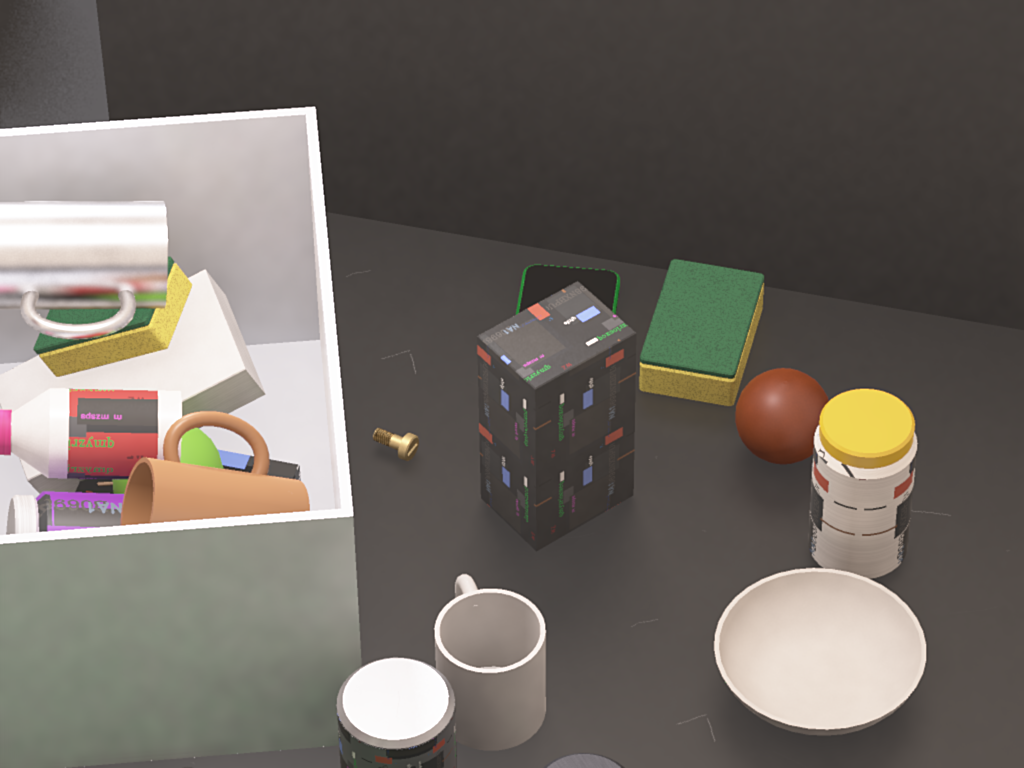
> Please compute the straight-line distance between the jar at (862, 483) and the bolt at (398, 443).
0.35 m.
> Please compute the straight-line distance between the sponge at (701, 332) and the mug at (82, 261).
0.46 m.
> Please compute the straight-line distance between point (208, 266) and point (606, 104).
0.47 m.
